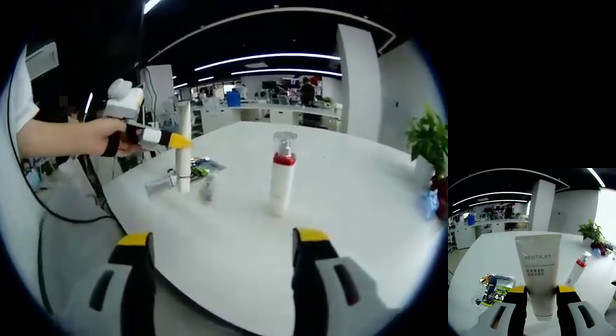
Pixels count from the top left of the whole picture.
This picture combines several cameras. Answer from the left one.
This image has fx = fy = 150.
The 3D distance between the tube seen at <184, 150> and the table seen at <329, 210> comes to 342 millimetres.
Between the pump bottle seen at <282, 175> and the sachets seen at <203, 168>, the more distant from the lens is the sachets.
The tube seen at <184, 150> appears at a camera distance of 278 millimetres.
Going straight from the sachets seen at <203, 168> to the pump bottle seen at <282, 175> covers 310 millimetres.
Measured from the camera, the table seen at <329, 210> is 258 millimetres away.
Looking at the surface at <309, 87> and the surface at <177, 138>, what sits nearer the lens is the surface at <177, 138>.
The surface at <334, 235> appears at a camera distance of 198 millimetres.
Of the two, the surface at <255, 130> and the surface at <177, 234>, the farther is the surface at <255, 130>.
